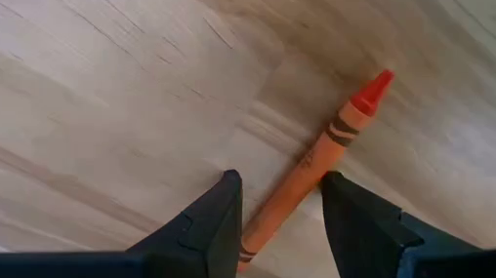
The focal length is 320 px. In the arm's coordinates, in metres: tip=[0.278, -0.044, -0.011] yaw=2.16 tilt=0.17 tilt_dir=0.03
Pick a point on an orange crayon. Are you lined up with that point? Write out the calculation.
Orange crayon: at (323, 162)
Where the gripper would land: (286, 184)
Offset right in the image ≈ 0.011 m
Offset up in the image ≈ 0.012 m
Image right, in the arm's axes = (cos(yaw), sin(yaw)) = (cos(2.16), sin(2.16)) = (-0.556, 0.831)
Image up, in the arm's axes = (-sin(yaw), cos(yaw)) = (-0.831, -0.556)
Move = offset right × image right + offset up × image up = 0.011 × (-0.556, 0.831) + 0.012 × (-0.831, -0.556) = (-0.016, 0.002) m
Target = tip + move = (0.278, -0.044) + (-0.016, 0.002) = (0.262, -0.042) m
Distance to move = √((-0.016)² + 0.002²) = 0.016 m
Lined up (within 0.02 m)? 0.016 < 0.02, so yes
